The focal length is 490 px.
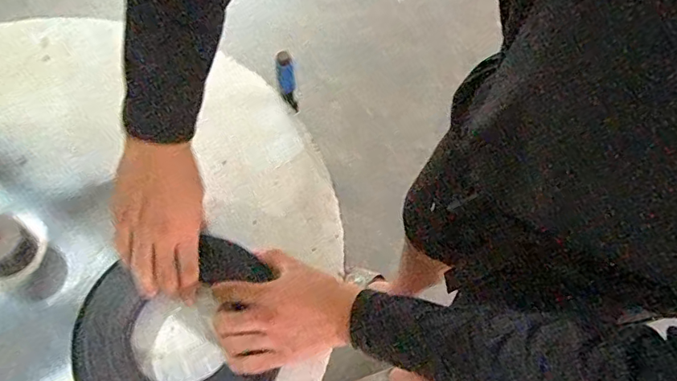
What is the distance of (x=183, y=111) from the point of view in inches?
19.30

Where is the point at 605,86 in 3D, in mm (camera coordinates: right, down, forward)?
(218, -84, 410)

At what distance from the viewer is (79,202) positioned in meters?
0.617

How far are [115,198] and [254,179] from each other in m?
0.188

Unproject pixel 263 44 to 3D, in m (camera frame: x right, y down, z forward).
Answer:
(-0.324, -0.624, 2.145)

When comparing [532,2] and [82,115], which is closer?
[532,2]

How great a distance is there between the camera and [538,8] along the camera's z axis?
42.4cm

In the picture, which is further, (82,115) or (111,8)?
(111,8)

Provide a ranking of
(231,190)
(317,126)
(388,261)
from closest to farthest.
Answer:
(231,190), (388,261), (317,126)

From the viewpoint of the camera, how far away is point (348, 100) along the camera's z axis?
190.8 centimetres

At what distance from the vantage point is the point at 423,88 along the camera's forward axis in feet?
6.273

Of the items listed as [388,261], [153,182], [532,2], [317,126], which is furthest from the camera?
[317,126]

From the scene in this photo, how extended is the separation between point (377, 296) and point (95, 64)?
0.545 meters

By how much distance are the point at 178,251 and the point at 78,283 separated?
14.4cm

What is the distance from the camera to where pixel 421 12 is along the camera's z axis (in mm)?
2144

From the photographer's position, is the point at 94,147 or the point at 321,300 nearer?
the point at 321,300

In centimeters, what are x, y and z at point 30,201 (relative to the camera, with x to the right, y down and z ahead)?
(-38.9, 1.4, 61.4)

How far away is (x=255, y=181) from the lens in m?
0.645

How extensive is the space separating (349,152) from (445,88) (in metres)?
0.466

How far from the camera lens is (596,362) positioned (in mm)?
378

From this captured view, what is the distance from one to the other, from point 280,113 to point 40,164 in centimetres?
32.5

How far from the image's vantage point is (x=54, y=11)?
2.243 meters

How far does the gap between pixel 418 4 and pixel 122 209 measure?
196.5 centimetres
